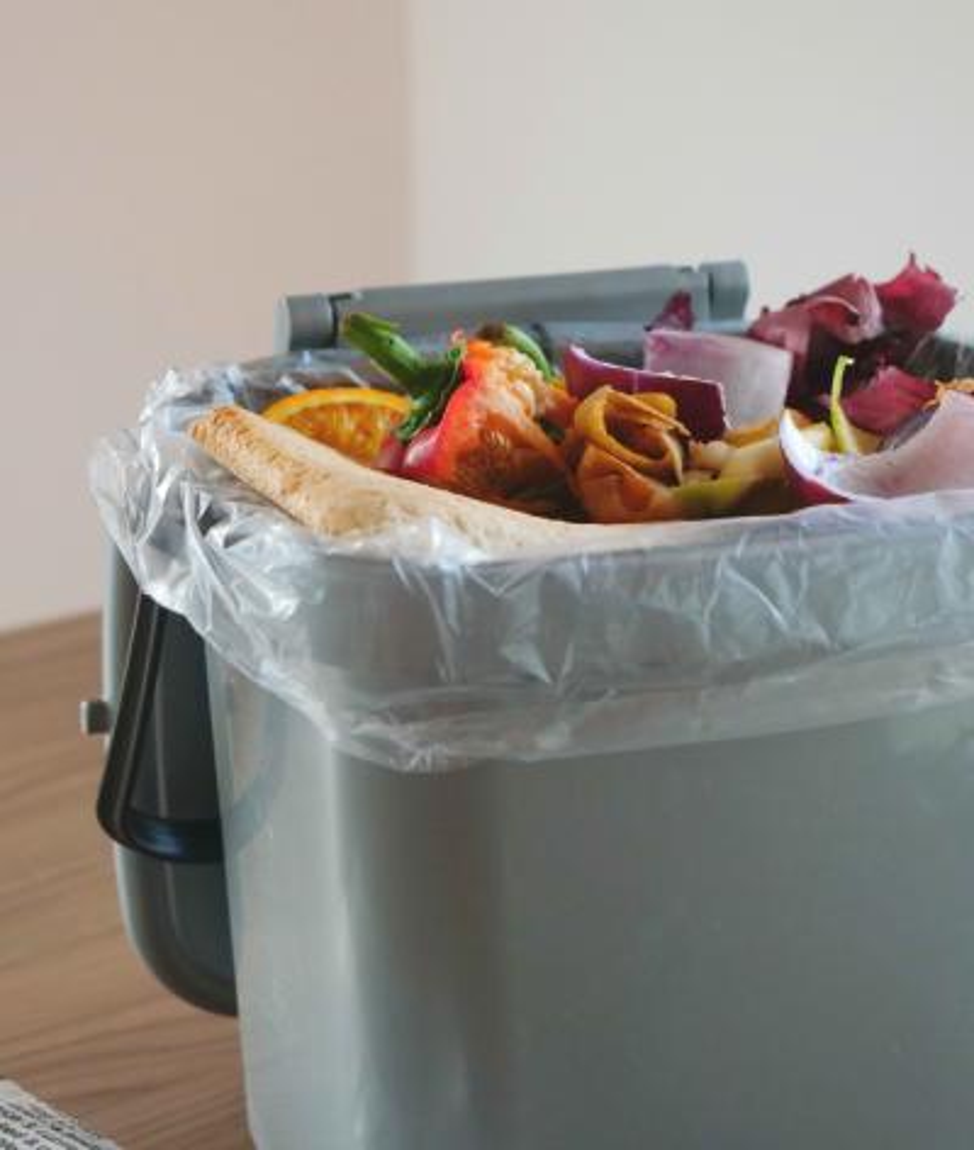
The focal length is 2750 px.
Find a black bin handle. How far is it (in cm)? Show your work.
Position in the image: (130, 758)
Edges: (140, 593), (159, 858)
Apparent size = sqrt((159 - 140)**2 + (858 - 593)**2) = 266 px
Actual size ~ 13.6 cm
Distance from the camera = focal length * actual size / apparent size = 2750 * 13.6 / 266 = 140.6 cm
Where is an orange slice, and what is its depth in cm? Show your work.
Position in the image: (342, 417)
Edges: (264, 412), (400, 422)
Apparent size = sqrt((400 - 264)**2 + (422 - 412)**2) = 136 px
Actual size ~ 7.0 cm
Distance from the camera = focal length * actual size / apparent size = 2750 * 7.0 / 136 = 141.5 cm
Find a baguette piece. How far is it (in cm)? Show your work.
Position in the image: (361, 490)
Edges: (191, 432), (605, 539)
Apparent size = sqrt((605 - 191)**2 + (539 - 432)**2) = 428 px
Actual size ~ 18.3 cm
Distance from the camera = focal length * actual size / apparent size = 2750 * 18.3 / 428 = 117.6 cm
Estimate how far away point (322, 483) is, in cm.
117.8
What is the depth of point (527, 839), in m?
1.167
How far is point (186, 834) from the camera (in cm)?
145.4
